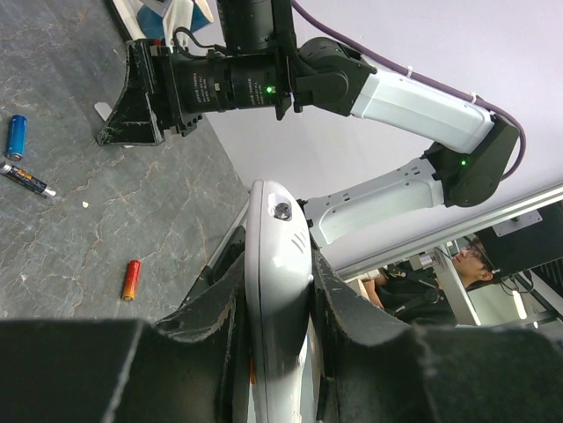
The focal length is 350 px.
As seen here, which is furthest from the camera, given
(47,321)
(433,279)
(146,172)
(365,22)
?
(433,279)

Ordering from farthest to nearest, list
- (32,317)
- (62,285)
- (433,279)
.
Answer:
(433,279) → (62,285) → (32,317)

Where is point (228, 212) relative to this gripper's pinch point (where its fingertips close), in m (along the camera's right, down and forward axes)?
(-0.108, -0.018, 0.500)

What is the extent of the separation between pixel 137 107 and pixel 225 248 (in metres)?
0.274

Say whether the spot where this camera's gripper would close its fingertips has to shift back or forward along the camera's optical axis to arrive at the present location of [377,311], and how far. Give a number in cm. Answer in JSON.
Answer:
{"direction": "back", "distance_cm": 6.2}

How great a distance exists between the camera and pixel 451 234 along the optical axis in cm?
82.9

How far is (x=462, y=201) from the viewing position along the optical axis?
47.1 cm

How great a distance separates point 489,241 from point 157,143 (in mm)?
944

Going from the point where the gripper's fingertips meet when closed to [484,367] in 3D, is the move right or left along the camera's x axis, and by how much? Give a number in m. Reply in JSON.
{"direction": "right", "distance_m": 0.021}

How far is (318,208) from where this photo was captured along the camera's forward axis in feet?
1.674

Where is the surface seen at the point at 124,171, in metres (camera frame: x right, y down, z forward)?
(-0.193, -0.049, 0.408)

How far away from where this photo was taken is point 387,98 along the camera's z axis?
379mm

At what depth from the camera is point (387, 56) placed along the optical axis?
71.9cm

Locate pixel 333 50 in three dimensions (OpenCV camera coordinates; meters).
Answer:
(0.048, -0.164, 0.350)

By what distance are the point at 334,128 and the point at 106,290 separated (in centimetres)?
59.7

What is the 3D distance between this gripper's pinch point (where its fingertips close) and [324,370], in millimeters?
64

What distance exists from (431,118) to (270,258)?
37.6 centimetres

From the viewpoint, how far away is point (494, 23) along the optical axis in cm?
67.5

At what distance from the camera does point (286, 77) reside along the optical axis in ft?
1.180

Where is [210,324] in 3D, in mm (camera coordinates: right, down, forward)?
(-17, 25, 75)

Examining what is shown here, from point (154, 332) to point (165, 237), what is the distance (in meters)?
0.417

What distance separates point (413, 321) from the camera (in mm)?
1526

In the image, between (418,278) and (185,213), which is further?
(418,278)

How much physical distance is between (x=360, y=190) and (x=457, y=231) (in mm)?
448

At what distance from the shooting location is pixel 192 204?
531mm

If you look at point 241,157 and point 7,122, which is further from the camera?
point 241,157
